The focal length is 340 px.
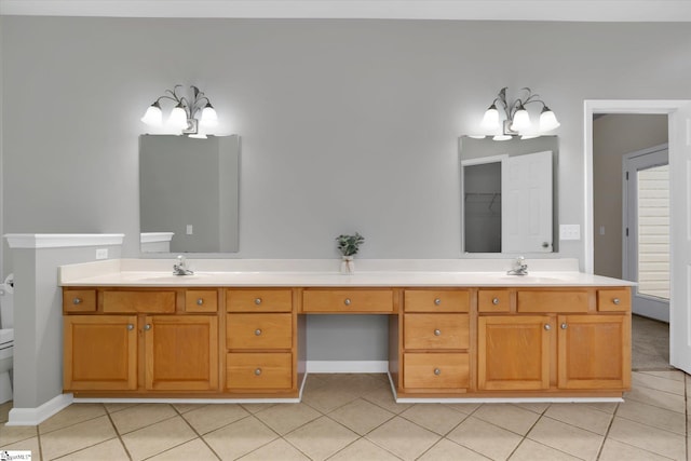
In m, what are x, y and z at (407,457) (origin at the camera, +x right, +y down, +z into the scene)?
(0.30, 1.09, 1.63)

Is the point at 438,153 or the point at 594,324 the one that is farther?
the point at 438,153

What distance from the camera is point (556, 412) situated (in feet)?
6.64

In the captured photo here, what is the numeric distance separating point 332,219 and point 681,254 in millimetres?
2699

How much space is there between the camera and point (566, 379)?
2078 mm

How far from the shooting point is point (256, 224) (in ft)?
8.59

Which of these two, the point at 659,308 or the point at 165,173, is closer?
the point at 165,173

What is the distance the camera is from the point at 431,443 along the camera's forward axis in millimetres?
1742

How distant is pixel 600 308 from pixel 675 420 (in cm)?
71

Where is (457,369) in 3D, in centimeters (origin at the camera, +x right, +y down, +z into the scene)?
(69, 86, 208)

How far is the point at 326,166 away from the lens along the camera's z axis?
262cm

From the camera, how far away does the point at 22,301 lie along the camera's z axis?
1928 mm

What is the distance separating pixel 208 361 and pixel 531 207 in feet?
8.28

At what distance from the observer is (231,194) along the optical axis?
2.60 metres

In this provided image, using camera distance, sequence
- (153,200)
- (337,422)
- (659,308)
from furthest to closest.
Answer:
(659,308) → (153,200) → (337,422)

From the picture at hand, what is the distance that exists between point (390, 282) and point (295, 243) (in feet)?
2.85

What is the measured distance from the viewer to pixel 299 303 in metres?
2.11

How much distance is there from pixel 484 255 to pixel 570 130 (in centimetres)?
118

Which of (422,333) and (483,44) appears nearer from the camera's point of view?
(422,333)

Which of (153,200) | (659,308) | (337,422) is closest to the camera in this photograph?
(337,422)

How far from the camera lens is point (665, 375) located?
2545 mm

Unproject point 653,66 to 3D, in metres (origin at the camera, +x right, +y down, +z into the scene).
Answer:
(2.39, -1.27, 2.62)

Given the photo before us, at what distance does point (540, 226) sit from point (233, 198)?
236cm
